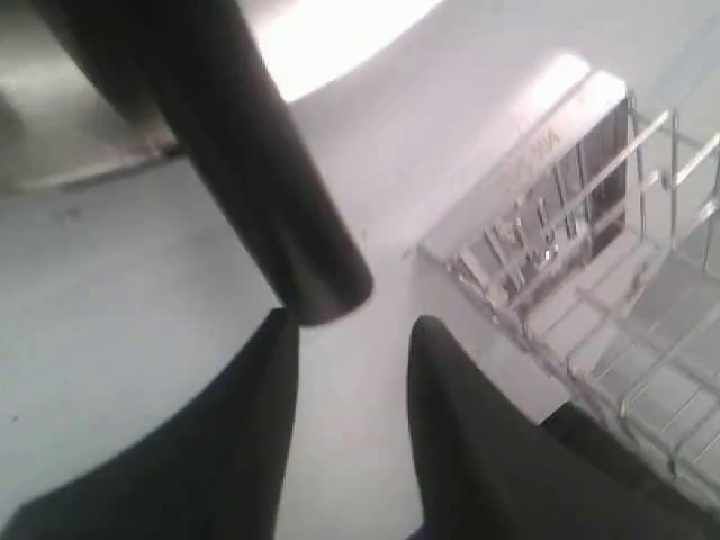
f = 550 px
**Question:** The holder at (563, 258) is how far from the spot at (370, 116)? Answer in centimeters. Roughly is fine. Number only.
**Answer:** 19

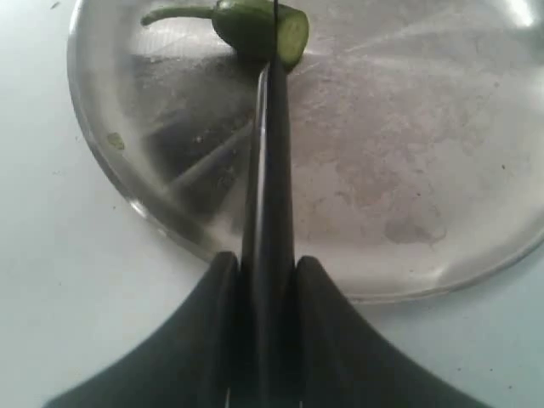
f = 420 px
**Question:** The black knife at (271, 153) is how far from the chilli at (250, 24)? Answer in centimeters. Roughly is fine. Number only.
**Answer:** 9

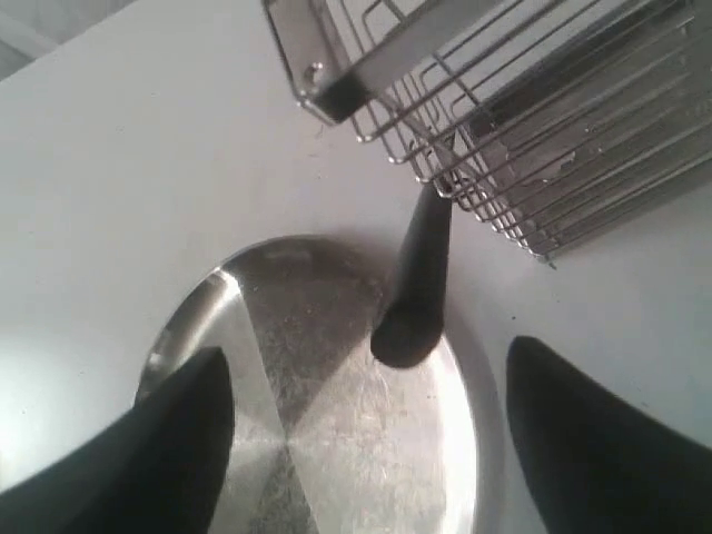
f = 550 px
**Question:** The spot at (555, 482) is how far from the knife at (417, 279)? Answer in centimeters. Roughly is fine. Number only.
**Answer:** 6

